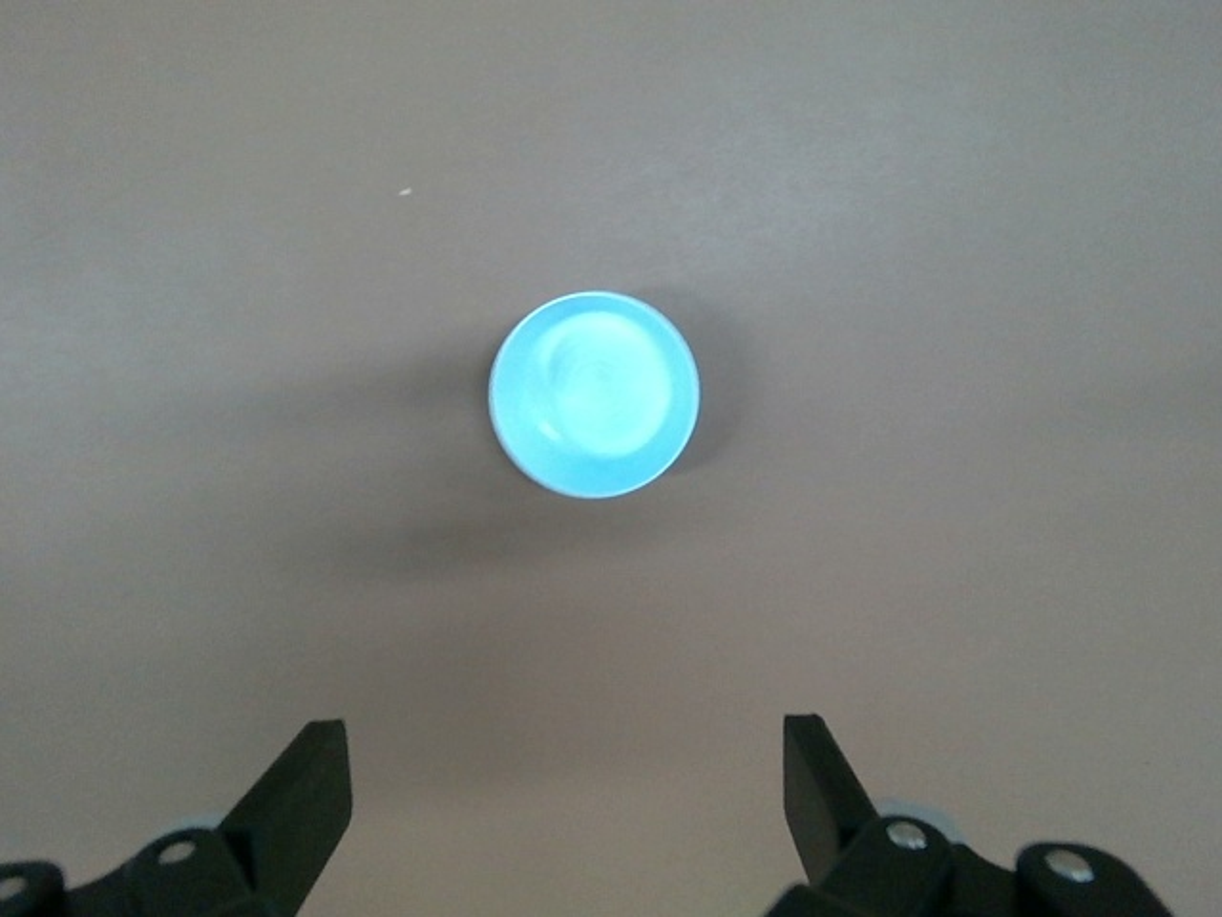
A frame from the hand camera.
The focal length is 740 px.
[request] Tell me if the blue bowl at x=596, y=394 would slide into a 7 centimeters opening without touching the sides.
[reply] No.
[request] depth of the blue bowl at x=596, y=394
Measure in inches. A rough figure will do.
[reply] Around 18 inches.
